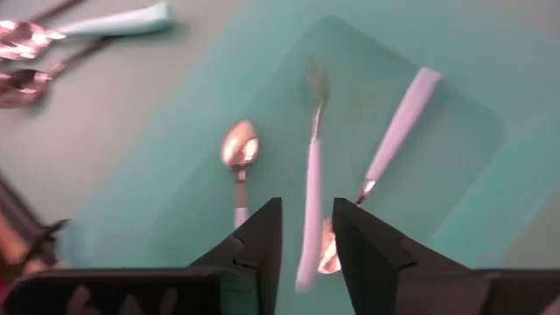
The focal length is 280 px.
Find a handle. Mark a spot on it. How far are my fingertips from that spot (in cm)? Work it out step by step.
Where the fingertips would meet: pixel (308, 210), depth ≈ 11.0 cm
Handle: pixel (310, 257), depth ≈ 20.4 cm
Ahead = object depth - fingertip depth = 20.4 - 11.0 = 9.4 cm
Right of the fingertips ≈ 1.0 cm
Down from the fingertips ≈ 5.1 cm
Straight-line distance = √(ahead² + right² + down²) = √(9.4² + 1.0² + 5.1²) = 10.7 cm
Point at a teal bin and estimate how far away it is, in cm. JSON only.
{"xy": [469, 183], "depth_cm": 19.5}
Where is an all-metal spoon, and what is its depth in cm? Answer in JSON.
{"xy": [24, 83], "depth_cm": 26.0}
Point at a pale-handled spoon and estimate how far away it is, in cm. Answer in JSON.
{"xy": [421, 90], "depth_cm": 20.6}
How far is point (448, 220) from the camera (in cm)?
19.4
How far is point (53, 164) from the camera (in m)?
0.255
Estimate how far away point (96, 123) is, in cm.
25.3
